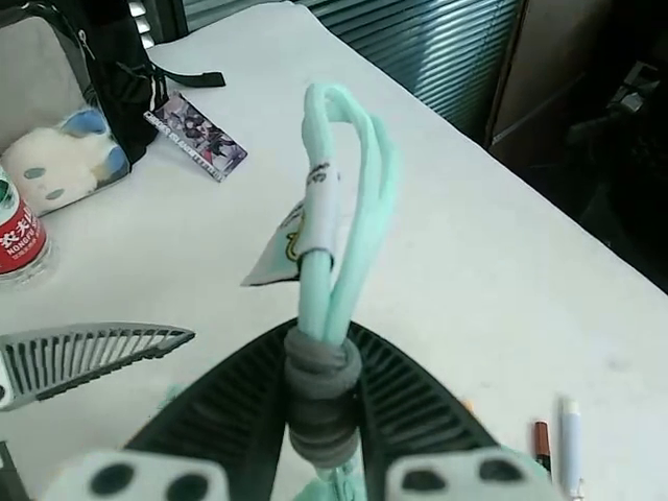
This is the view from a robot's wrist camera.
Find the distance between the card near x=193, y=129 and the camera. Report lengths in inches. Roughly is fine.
19

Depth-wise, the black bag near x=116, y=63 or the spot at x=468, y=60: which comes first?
black bag near x=116, y=63

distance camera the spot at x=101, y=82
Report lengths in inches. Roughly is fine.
16

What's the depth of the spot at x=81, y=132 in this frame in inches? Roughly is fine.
16

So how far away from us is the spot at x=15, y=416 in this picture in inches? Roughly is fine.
14

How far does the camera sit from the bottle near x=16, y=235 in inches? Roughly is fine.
14

